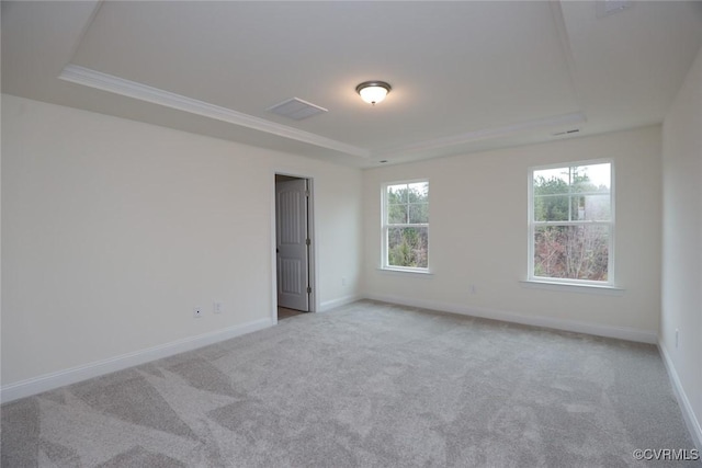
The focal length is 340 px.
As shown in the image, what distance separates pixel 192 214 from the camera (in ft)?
12.1

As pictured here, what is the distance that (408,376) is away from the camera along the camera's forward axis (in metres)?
2.93

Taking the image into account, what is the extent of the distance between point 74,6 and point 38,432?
2.52 meters

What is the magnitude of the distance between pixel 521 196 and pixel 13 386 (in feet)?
17.6

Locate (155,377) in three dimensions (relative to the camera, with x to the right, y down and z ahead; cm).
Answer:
(-170, 125, 297)

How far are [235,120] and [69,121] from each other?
1327mm

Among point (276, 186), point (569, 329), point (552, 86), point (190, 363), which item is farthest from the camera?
point (276, 186)

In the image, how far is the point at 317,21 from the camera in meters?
1.91

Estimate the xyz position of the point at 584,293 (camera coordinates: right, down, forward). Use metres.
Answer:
(2.73, 0.69, 4.01)

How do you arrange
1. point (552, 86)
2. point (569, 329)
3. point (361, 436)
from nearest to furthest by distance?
point (361, 436)
point (552, 86)
point (569, 329)

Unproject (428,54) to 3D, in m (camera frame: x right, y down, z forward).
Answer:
(0.52, -1.20, 2.28)

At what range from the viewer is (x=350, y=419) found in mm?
2293

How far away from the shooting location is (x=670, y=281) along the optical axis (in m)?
2.99

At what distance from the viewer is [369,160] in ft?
17.3

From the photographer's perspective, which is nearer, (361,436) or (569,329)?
(361,436)

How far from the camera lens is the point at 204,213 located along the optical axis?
381 centimetres

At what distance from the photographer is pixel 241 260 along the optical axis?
13.8 ft

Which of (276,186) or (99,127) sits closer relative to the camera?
(99,127)

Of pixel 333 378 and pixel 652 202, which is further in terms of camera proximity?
pixel 652 202

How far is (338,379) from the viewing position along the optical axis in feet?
9.46

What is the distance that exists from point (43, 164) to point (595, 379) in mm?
4813

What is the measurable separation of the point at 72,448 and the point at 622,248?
5123 millimetres

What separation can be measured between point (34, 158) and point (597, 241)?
5571mm
